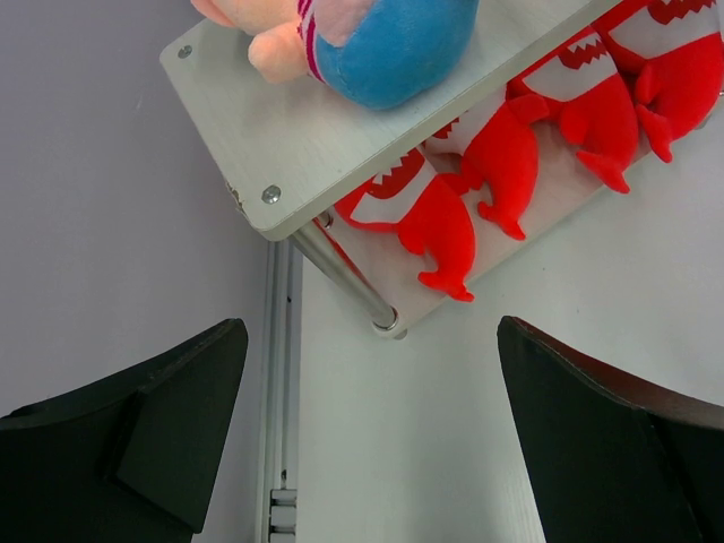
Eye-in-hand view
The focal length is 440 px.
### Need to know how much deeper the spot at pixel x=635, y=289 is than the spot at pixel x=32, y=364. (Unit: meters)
0.181 metres

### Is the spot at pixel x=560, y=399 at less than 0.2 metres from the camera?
yes

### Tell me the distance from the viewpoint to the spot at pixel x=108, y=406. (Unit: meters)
0.076 metres

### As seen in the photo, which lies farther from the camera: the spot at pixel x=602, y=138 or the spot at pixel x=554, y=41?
the spot at pixel x=602, y=138

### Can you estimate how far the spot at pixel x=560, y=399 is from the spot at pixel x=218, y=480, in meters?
0.515 metres

